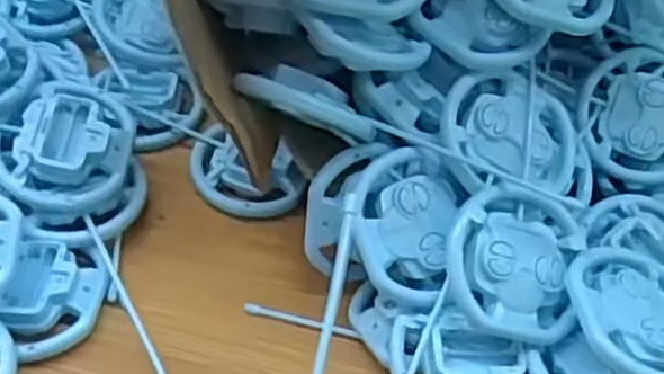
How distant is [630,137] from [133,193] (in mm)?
383

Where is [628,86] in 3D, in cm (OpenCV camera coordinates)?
(22.8, -7.7, 62.7)

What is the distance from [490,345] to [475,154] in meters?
0.125

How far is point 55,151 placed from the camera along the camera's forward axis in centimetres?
61.7

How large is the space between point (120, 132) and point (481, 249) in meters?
0.290

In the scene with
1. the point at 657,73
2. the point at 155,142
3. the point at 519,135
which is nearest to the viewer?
the point at 519,135

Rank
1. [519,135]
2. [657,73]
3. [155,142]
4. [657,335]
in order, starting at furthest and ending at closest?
[155,142] → [657,73] → [519,135] → [657,335]

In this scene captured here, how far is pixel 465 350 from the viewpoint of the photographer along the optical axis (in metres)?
0.525

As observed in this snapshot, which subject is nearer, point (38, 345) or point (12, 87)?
point (38, 345)

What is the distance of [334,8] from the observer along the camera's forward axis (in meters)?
0.540

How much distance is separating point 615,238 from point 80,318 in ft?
1.228

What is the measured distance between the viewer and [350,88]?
1.992 feet

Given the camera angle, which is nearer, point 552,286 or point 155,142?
point 552,286

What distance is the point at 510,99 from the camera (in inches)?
22.42

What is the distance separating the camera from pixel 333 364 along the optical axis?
1.897 feet

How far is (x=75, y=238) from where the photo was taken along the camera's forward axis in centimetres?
61.8

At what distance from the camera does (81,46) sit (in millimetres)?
786

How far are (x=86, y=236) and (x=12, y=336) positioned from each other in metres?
0.084

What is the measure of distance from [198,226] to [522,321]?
0.886ft

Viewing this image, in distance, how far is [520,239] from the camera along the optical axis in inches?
21.00

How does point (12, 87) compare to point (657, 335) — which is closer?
point (657, 335)

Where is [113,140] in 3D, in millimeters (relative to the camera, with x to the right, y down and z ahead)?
(-163, -35, 634)

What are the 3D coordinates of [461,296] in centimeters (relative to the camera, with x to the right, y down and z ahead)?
(8.1, 6.8, 51.8)
